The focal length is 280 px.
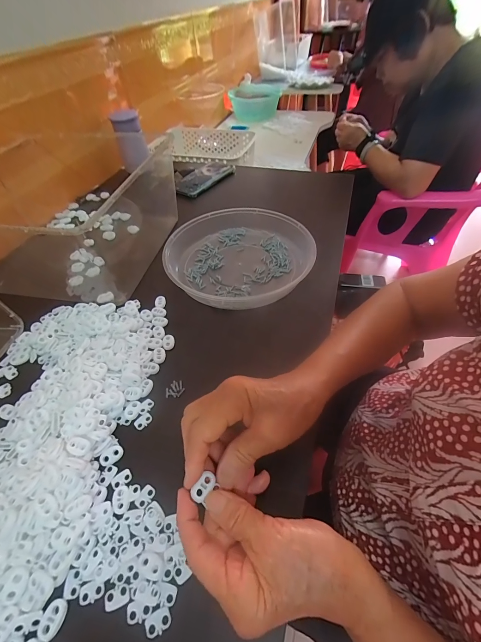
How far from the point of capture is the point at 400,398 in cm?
36.1

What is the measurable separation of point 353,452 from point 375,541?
0.088 m

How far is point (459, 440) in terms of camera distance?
21.2cm

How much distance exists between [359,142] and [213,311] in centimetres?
86.8

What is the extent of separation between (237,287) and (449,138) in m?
1.077

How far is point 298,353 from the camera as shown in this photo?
373mm

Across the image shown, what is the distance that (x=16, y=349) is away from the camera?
0.382m

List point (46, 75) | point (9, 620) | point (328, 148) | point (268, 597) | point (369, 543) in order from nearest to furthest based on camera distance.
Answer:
point (268, 597), point (9, 620), point (369, 543), point (46, 75), point (328, 148)

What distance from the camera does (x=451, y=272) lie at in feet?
0.979

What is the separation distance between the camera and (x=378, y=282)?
80.7 centimetres

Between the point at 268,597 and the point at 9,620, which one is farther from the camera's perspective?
the point at 9,620

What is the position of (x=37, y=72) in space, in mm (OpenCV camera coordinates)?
(-400, -489, 558)

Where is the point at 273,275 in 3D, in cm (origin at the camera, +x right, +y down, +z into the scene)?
(5.3, -7.2, 45.0)

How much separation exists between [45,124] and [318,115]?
1.176 metres

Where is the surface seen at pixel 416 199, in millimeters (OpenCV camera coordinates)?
(508, -350, 817)

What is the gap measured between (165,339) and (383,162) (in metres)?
0.864

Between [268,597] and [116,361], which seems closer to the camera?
[268,597]

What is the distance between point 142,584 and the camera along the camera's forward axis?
0.733ft

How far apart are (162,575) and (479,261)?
370mm

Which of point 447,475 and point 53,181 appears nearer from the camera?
point 447,475

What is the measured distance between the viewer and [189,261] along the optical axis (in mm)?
484

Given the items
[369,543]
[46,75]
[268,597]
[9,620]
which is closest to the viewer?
[268,597]

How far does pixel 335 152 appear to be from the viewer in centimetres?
190.3
